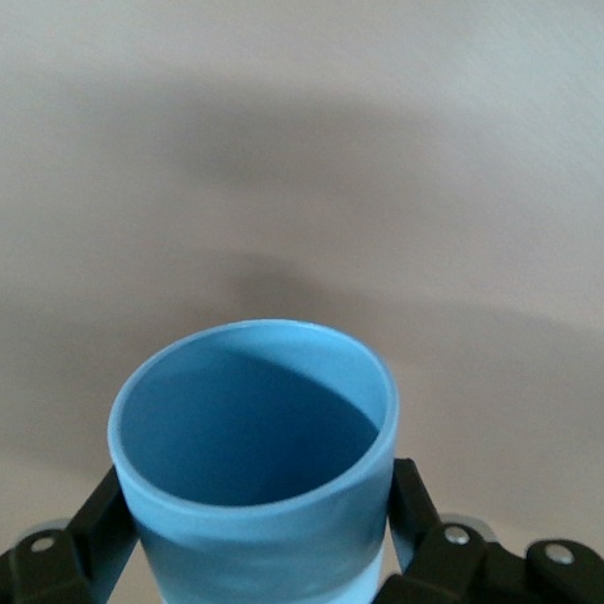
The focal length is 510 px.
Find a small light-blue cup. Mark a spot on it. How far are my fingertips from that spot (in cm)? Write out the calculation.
Where the fingertips would meet: pixel (265, 475), depth ≈ 16.4 cm
Small light-blue cup: pixel (252, 432), depth ≈ 18.1 cm
Forward = object depth - fingertip depth = 18.1 - 16.4 = 1.7 cm
Right of the fingertips ≈ -0.6 cm
Down from the fingertips ≈ -0.9 cm
Straight-line distance = √(forward² + right² + down²) = √(1.7² + (-0.6)² + (-0.9)²) = 2.0 cm
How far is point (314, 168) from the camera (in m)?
0.245
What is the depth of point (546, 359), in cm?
25.1
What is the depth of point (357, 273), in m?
0.258
